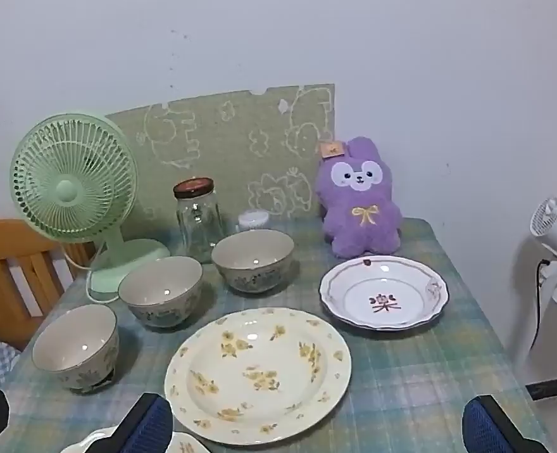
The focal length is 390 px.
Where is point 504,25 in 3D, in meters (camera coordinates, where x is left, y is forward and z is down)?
(-0.419, 0.598, -0.417)

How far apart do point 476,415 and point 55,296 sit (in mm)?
1001

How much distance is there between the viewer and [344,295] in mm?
535

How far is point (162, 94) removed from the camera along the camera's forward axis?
700mm

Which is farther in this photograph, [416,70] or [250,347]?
[416,70]

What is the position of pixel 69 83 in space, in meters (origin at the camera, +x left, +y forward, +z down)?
(0.427, 0.682, -0.307)

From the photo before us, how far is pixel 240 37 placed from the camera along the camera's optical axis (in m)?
0.653

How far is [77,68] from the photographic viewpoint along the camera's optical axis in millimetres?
670

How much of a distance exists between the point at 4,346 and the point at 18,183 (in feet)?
2.062

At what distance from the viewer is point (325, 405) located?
336 mm

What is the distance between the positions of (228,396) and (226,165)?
0.476 m

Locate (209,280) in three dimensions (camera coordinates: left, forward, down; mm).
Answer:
(116, 638, 87)

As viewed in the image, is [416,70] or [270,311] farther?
[416,70]

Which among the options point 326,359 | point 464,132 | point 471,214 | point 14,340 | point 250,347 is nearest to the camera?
point 326,359

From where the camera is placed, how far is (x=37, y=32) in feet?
2.065

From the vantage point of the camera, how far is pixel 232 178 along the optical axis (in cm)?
76.8

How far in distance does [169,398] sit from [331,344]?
0.187 m

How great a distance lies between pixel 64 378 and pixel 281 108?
0.567m

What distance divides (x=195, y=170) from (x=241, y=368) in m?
0.447

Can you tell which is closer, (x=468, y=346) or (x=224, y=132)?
(x=468, y=346)

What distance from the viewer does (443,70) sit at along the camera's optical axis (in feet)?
2.146

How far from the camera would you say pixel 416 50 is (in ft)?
2.111

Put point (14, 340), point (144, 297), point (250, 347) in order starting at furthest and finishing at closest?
point (14, 340)
point (144, 297)
point (250, 347)
